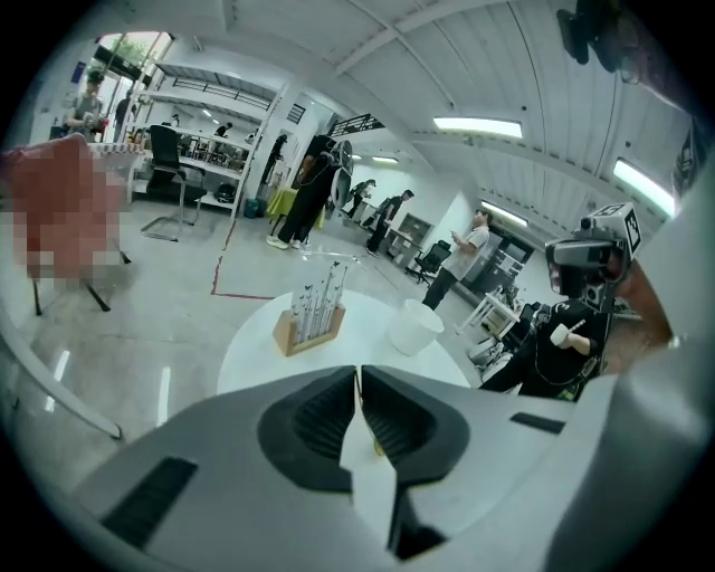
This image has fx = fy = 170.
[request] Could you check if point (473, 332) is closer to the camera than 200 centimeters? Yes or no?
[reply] No.
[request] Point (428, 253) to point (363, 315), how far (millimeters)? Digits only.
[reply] 4091
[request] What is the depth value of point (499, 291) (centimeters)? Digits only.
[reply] 223.3
